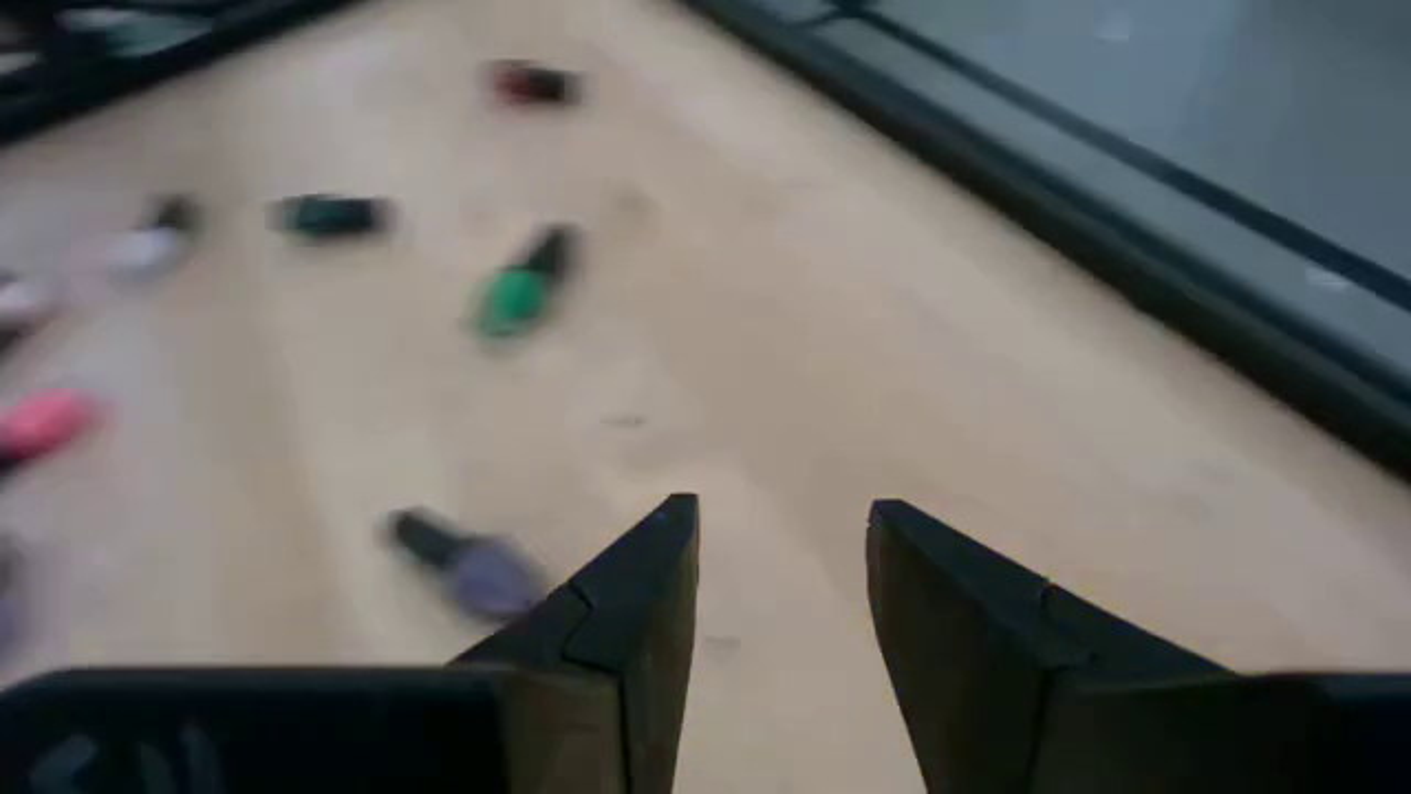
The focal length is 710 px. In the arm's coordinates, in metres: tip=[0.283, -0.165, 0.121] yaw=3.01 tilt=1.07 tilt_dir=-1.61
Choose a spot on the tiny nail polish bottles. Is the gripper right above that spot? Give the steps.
Tiny nail polish bottles: pixel (523, 287)
Going straight down, the gripper lands at: (812, 738)
Offset right in the image ≈ -0.107 m
Offset up in the image ≈ 0.178 m
Image right, in the arm's axes = (cos(yaw), sin(yaw)) = (cos(3.01), sin(3.01)) = (-0.991, 0.131)
Image up, in the arm's axes = (-sin(yaw), cos(yaw)) = (-0.131, -0.991)
Move = offset right · image right + offset up · image up = -0.107 · (-0.991, 0.131) + 0.178 · (-0.131, -0.991) = (0.083, -0.190) m
Goal = tip + move = (0.283, -0.165) + (0.083, -0.190) = (0.366, -0.355) m
Length of the move = √(0.083² + (-0.190)²) = 0.207 m
Lined up (within 0.02 m)? 0.207 ≥ 0.02, so no
